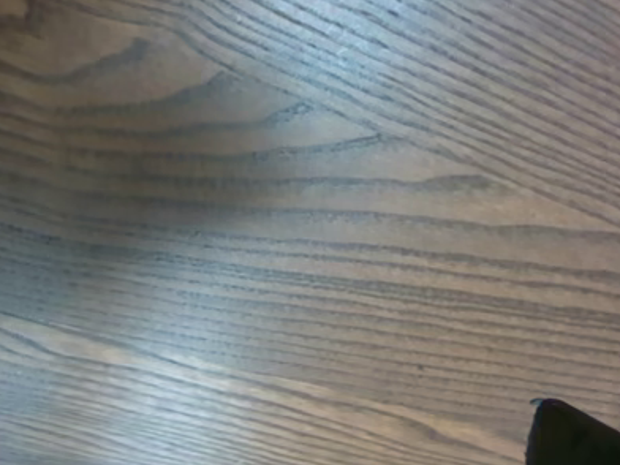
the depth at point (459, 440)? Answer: 28.3 centimeters
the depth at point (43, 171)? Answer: 18.0 centimeters
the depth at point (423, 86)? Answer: 20.2 centimeters
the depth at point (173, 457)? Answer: 24.6 centimeters
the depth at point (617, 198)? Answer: 24.3 centimeters
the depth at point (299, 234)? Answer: 21.4 centimeters
